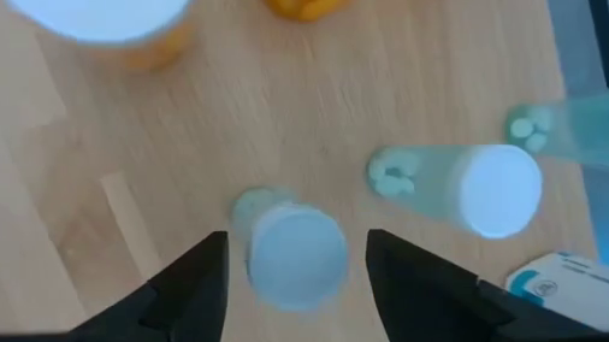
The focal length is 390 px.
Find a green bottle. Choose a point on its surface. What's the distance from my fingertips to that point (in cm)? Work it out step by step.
Where the fingertips would meet: pixel (298, 254), depth: about 10.9 cm
Green bottle: pixel (294, 254), depth: about 10.0 cm
Ahead = object depth - fingertip depth = 10.0 - 10.9 = -0.9 cm
Right of the fingertips: about -0.2 cm
Down from the fingertips: about -0.1 cm
Straight-line distance = sqrt(ahead^2 + right^2 + down^2) = sqrt((-0.9)^2 + (-0.2)^2 + (-0.1)^2) = 0.9 cm
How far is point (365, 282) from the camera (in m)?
0.173
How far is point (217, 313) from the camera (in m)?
0.093
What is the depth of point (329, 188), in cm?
16.4
